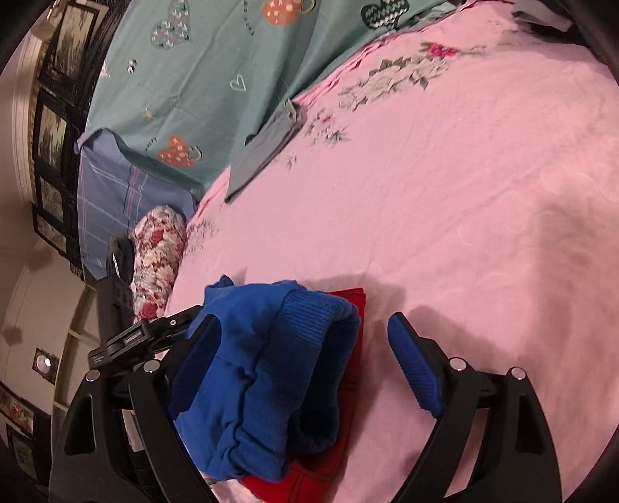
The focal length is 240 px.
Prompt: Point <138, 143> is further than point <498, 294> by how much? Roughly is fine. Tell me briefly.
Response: Roughly 20 inches.

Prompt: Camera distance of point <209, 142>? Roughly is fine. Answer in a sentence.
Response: Its depth is about 25 inches.

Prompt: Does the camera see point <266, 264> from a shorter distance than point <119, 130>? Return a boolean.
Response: True

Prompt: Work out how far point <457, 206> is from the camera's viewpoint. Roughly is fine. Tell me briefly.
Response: 5 inches, roughly.

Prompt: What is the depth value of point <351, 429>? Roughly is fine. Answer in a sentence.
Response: I'd estimate 4 inches.

